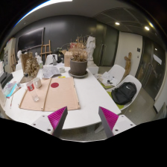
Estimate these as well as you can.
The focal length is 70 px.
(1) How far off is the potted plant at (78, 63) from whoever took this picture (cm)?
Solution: 71.9 centimetres
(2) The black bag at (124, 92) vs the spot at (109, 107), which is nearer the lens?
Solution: The spot at (109, 107)
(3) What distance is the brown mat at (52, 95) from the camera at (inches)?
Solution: 20.3 inches
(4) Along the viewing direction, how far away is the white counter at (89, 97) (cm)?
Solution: 55.4 centimetres
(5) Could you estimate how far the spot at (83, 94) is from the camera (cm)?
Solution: 57.8 centimetres
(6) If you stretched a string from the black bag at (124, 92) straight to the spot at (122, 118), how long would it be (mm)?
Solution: 944 millimetres
